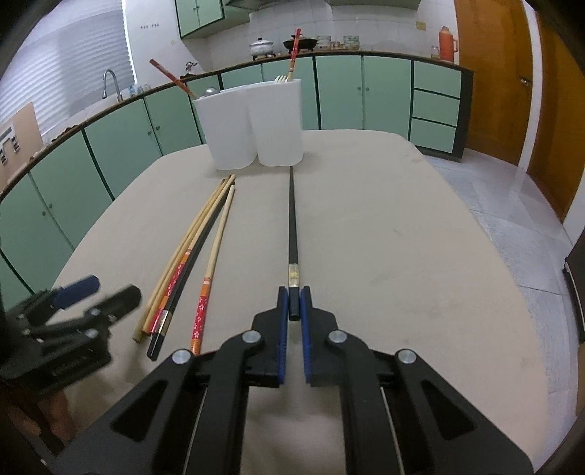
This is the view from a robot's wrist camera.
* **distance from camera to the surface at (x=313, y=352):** 7.0 cm
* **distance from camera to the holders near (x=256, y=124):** 27.2 cm
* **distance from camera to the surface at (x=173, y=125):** 136.1 cm
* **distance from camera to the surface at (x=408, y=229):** 19.0 cm
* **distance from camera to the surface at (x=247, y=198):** 25.6 cm
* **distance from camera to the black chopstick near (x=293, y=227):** 18.1 cm
